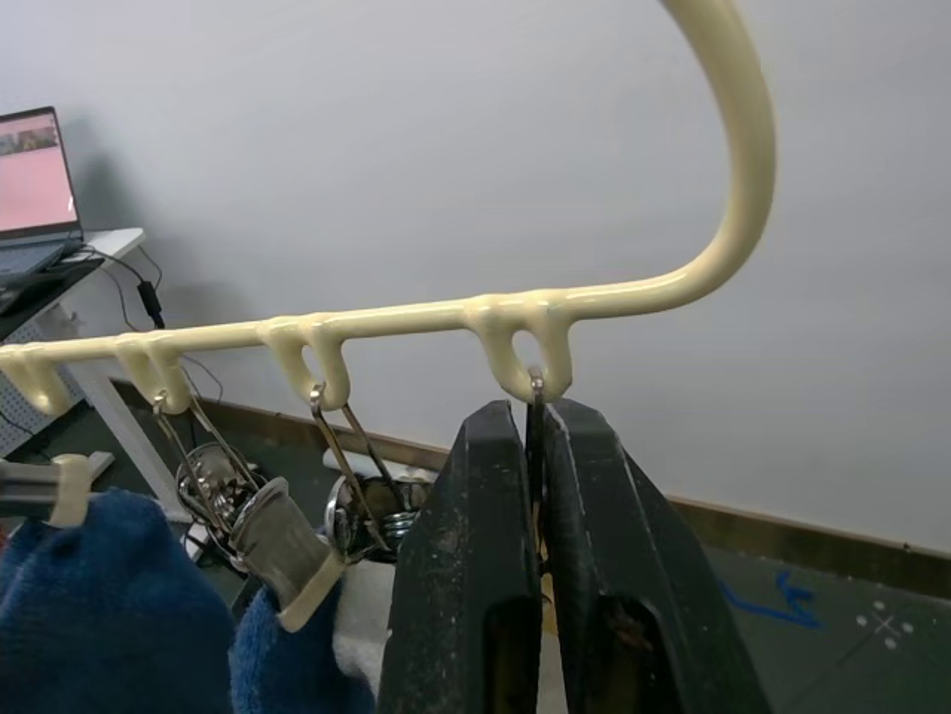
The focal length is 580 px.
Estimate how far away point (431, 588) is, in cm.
6.1
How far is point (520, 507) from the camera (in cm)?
6.9
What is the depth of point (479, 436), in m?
0.081
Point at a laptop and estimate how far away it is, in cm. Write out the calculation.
Position in the image: (54, 231)
Edge pixels: (41, 107), (41, 269)
Size in the image = 269 - 107 = 162 px
Real size ~ 28.0 cm
Distance from the camera = focal length * real size / size in the image = 580 * 28.0 / 162 = 100.2 cm
